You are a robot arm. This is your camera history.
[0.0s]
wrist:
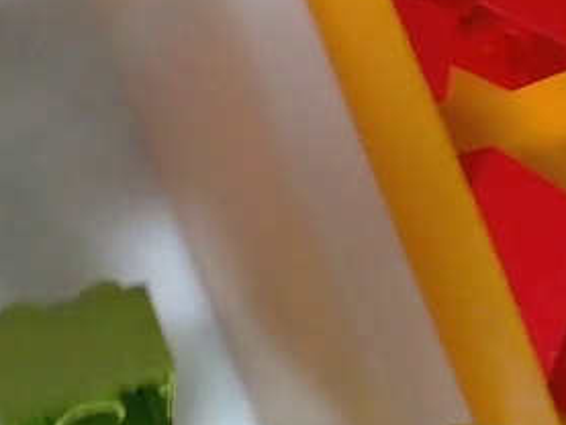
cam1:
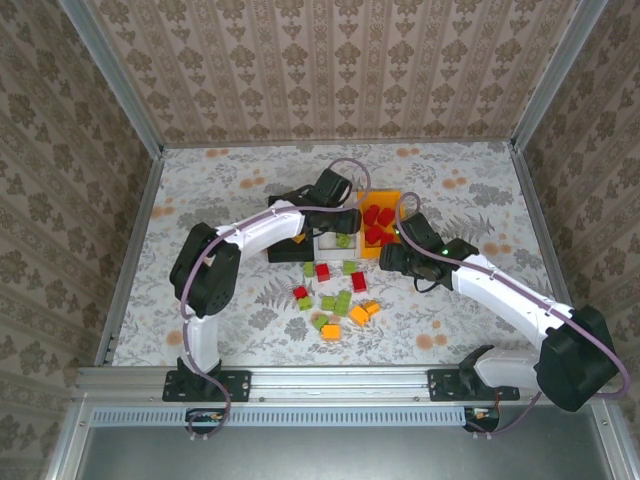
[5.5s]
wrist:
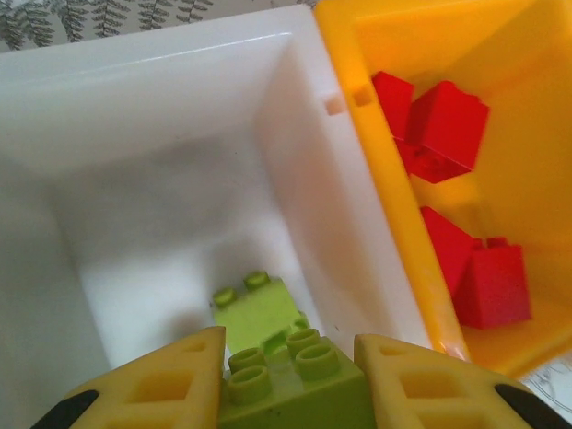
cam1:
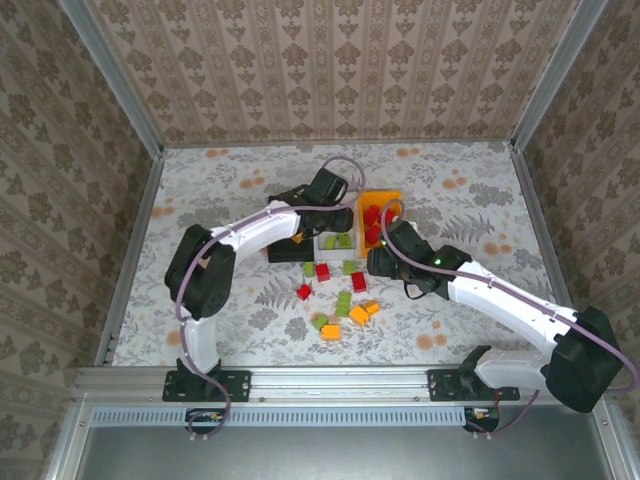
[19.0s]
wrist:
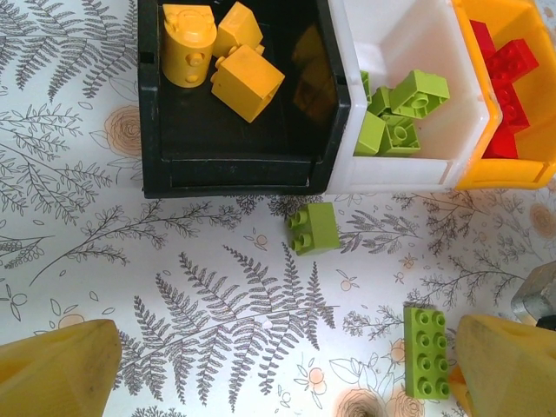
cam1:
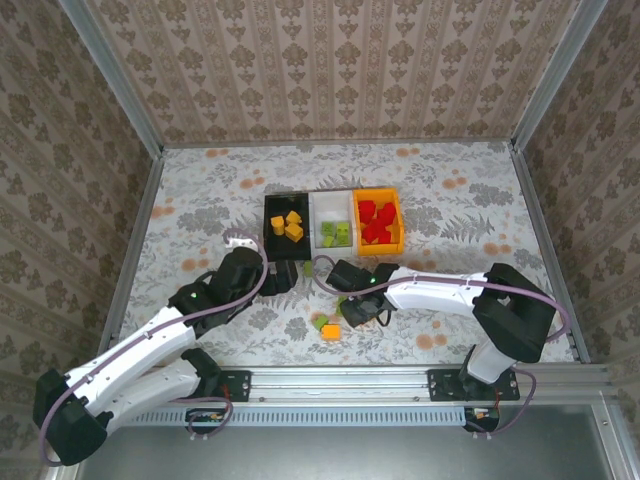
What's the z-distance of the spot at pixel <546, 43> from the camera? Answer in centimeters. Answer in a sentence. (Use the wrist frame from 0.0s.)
Along the camera's viewing axis, the spot at pixel <546, 43> is 17.6 centimetres out.

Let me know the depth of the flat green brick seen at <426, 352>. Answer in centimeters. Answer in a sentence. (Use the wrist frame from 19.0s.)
The distance from the camera to the flat green brick seen at <426, 352> comes out to 25.2 centimetres.

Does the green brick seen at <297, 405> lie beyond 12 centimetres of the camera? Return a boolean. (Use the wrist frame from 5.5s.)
False

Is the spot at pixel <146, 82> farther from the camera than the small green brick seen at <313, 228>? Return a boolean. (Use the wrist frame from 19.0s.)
False

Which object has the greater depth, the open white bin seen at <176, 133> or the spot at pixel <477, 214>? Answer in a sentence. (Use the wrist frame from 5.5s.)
Depth comparison of the open white bin seen at <176, 133> and the spot at pixel <477, 214>: the farther is the spot at pixel <477, 214>.

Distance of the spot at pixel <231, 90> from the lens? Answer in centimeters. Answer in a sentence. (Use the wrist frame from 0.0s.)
The spot at pixel <231, 90> is at a depth of 11.4 centimetres.

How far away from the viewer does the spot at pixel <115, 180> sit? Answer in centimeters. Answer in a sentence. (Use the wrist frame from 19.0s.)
The range from the camera to the spot at pixel <115, 180> is 22.1 centimetres.

